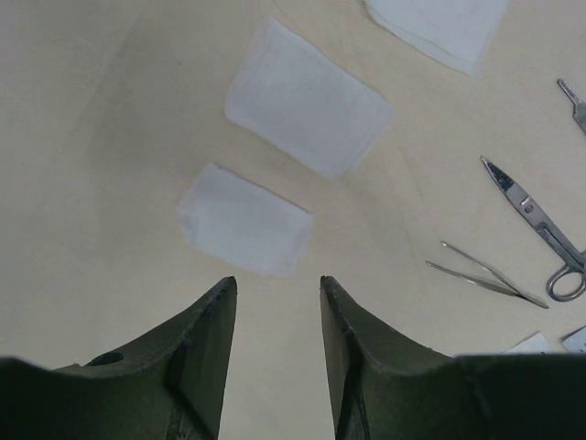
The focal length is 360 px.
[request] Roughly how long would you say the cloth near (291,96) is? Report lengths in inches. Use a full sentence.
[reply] The true length of the cloth near (291,96), not its pixel size, is 2.9 in.
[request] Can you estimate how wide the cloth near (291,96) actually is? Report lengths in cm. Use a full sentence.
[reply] Edge to edge, the cloth near (291,96) spans 4.7 cm.
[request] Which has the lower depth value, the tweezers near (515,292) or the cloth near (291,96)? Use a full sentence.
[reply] From the camera's viewpoint, the closer of the tweezers near (515,292) and the cloth near (291,96) is the cloth.
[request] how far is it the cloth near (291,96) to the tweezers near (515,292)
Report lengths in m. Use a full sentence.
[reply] A string stretched from the cloth near (291,96) to the tweezers near (515,292) would measure 0.198 m.
